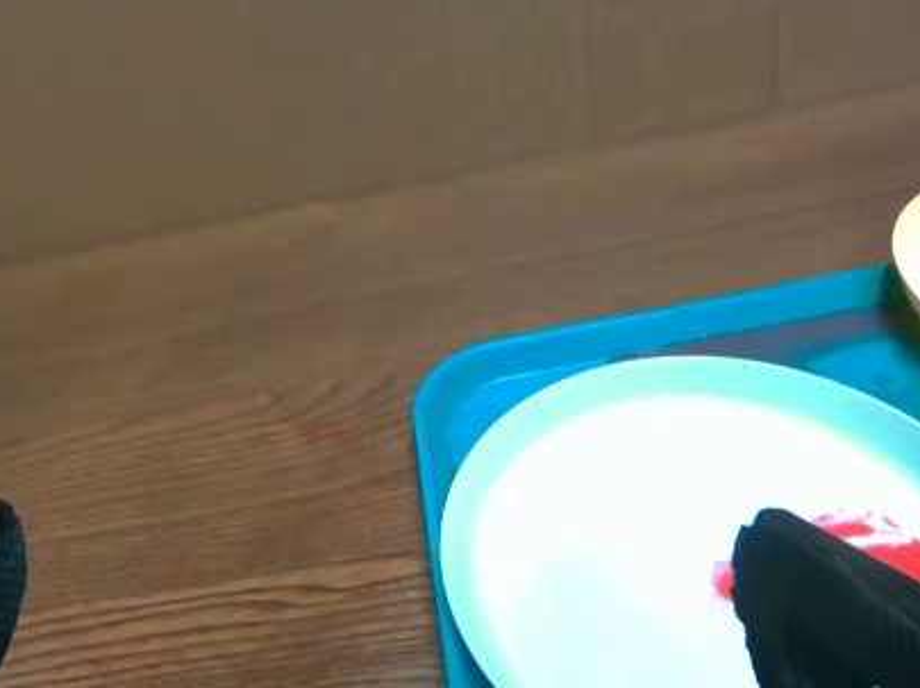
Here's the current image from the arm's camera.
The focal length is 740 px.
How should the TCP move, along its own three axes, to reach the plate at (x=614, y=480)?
right: 3.7 in, then down: 5.2 in, then forward: 6.3 in
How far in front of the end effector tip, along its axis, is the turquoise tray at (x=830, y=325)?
~9.4 in
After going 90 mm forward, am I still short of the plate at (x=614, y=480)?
yes
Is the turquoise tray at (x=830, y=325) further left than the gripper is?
no
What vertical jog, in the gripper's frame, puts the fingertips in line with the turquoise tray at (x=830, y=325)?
down: 4.1 in
